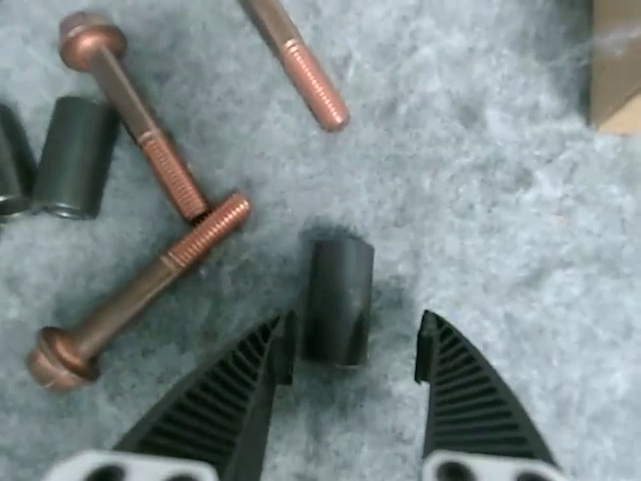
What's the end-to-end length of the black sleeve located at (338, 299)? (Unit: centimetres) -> I'd put the black sleeve located at (338, 299) at 4.0 centimetres.
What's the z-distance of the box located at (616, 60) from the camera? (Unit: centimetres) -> About 12.8 centimetres.
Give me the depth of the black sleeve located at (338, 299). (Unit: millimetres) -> About 121 millimetres.
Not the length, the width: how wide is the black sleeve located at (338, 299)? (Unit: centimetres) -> Around 1.9 centimetres across.
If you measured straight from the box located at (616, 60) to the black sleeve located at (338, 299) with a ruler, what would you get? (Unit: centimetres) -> roughly 10.3 centimetres
